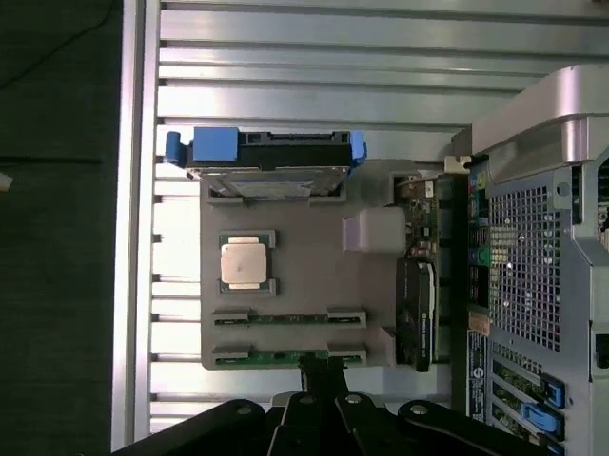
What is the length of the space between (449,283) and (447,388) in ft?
0.349

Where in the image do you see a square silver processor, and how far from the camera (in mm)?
(245, 264), 356 mm

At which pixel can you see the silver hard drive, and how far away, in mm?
[265, 161], 225 mm

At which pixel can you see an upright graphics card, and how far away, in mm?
(417, 313), 303 mm

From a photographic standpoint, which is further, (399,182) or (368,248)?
(399,182)

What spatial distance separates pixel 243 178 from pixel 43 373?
1.327m

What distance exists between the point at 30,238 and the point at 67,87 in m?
0.514

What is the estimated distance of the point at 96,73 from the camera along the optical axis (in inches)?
48.49

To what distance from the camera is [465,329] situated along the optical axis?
14.37 inches

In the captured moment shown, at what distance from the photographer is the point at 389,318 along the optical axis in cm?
37.1

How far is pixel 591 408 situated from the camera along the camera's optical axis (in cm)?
21.4

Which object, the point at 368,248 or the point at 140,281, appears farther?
the point at 140,281

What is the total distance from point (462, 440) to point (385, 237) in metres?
0.156

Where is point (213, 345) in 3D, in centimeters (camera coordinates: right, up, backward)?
(-8.9, -11.1, -36.8)

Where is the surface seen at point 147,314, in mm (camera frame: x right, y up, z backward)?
(-157, -83, -374)

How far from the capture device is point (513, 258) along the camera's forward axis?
29.3 cm

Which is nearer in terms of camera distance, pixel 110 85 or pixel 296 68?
pixel 296 68

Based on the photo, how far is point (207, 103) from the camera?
1.250 feet

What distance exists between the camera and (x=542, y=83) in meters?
0.236

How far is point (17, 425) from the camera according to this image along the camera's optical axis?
1.184 meters
